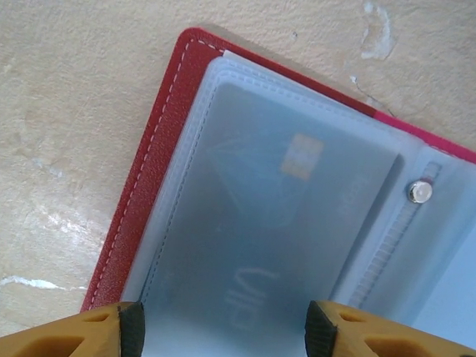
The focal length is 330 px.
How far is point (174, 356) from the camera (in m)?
0.11
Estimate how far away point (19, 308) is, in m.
0.12
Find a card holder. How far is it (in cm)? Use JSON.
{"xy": [283, 212], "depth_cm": 9.9}
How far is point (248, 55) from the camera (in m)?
0.09
